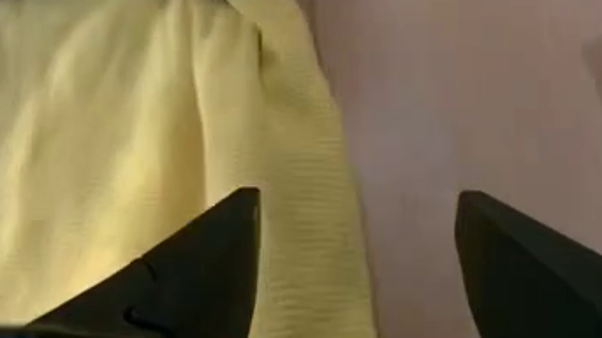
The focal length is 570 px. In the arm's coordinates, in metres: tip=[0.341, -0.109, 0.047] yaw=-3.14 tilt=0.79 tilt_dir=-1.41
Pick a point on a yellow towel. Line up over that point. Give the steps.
Yellow towel: pixel (18, 205)
Going straight down, the gripper lands at: (387, 273)
Error right in the picture ≈ -0.117 m
Error up in the picture ≈ 0.022 m
Picture right, in the arm's axes = (cos(yaw), sin(yaw)) = (cos(-3.14), sin(-3.14)) = (-1.000, -0.002)
Picture up, in the arm's axes = (-sin(yaw), cos(yaw)) = (0.002, -1.000)
Move = error right × picture right + error up × picture up = -0.117 × (-1.000, -0.002) + 0.022 × (0.002, -1.000) = (0.117, -0.022) m
Goal = tip + move = (0.341, -0.109) + (0.117, -0.022) = (0.458, -0.131) m
Distance to move = √(0.117² + (-0.022)²) = 0.119 m
Already lined up (within 0.02 m)? 0.119 ≥ 0.02, so no
